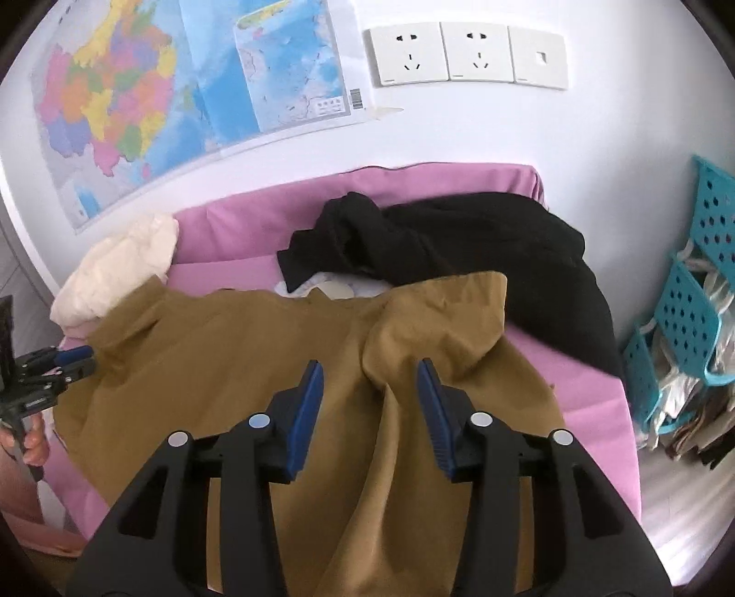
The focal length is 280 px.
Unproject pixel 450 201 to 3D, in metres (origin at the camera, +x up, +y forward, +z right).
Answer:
(0.131, 0.361, 0.114)

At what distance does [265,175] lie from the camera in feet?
1.398

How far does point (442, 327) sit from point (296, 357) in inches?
4.26

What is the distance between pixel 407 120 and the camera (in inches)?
13.56

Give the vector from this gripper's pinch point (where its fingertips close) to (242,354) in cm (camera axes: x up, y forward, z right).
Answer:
(-0.8, 7.9, -9.9)

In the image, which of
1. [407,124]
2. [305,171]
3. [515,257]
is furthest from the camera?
[305,171]

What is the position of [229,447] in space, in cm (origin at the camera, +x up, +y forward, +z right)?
(-4.1, 6.4, -3.7)

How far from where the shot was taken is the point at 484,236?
0.304 meters

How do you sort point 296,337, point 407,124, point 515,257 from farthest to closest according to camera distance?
point 407,124 → point 515,257 → point 296,337

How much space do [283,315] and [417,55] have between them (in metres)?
0.369

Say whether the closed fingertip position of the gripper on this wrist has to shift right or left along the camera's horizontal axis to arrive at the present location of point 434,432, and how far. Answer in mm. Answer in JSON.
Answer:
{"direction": "right", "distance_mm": 21}

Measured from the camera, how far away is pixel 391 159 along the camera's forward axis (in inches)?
15.32

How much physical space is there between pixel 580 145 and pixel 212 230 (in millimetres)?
663

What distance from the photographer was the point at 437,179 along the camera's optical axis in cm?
38.4

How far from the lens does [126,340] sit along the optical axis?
22.7 cm

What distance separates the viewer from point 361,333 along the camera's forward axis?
208 millimetres

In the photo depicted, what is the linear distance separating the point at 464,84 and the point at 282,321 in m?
0.377

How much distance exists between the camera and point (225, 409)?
172 mm

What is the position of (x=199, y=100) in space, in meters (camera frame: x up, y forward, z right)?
(0.331, 0.330, -0.280)

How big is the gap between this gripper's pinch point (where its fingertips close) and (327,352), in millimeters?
78

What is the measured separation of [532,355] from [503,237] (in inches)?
5.66

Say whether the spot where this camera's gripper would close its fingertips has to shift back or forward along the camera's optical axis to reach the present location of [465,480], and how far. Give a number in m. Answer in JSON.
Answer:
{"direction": "back", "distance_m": 0.065}

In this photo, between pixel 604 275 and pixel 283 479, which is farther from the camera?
pixel 604 275

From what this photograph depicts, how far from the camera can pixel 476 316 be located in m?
0.201

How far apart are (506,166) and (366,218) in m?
0.238

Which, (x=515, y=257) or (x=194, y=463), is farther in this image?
(x=515, y=257)
